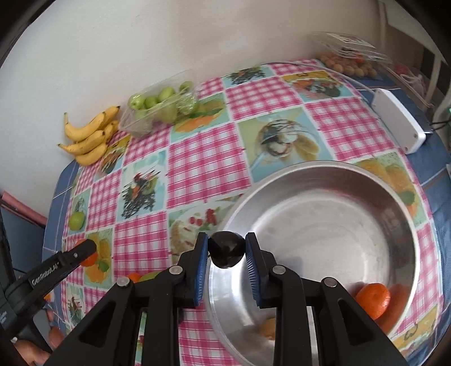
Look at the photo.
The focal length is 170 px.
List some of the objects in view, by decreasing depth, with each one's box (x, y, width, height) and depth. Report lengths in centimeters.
1. yellow banana: [103, 120, 16, 23], 37.3 cm
2. yellow banana: [75, 142, 32, 24], 37.0 cm
3. yellow banana: [98, 106, 22, 24], 35.4 cm
4. green fruit: [145, 96, 14, 13], 33.8 cm
5. yellow banana: [58, 130, 47, 25], 33.1 cm
6. green fruit: [158, 86, 17, 16], 32.5 cm
7. green fruit: [127, 94, 18, 16], 31.5 cm
8. green fruit: [179, 81, 14, 11], 30.7 cm
9. clear plastic container: [118, 70, 79, 67], 28.2 cm
10. green fruit: [159, 103, 19, 21], 28.1 cm
11. orange fruit: [127, 273, 14, 10], 18.0 cm
12. green fruit: [138, 271, 23, 11], 17.0 cm
13. large metal bowl: [204, 161, 215, 205], 16.6 cm
14. orange fruit: [74, 239, 24, 28], 15.4 cm

